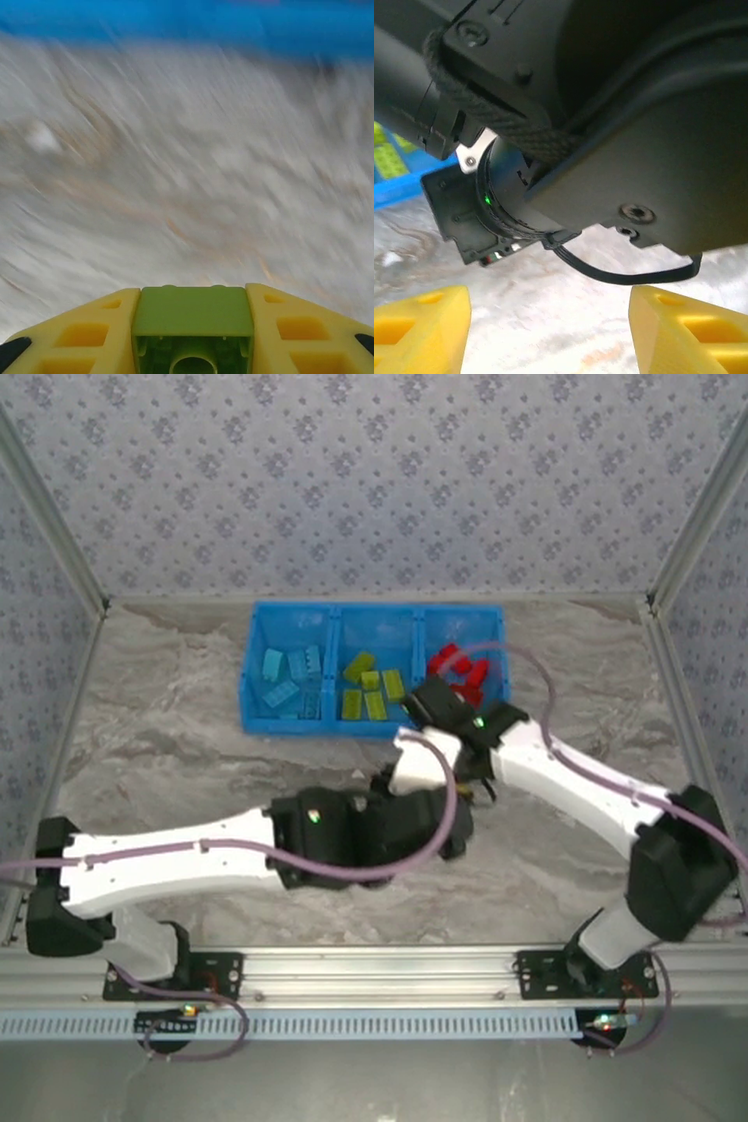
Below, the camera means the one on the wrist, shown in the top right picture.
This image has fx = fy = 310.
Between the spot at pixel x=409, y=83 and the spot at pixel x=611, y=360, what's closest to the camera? The spot at pixel x=409, y=83, I think.
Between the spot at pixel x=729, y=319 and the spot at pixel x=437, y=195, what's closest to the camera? The spot at pixel x=729, y=319, I think.
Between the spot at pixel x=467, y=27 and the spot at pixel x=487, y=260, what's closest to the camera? The spot at pixel x=467, y=27, I think.
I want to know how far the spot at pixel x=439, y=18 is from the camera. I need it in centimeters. It's about 7.4 cm away.
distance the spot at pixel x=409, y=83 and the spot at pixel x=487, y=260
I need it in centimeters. Estimated: 13.0 cm.
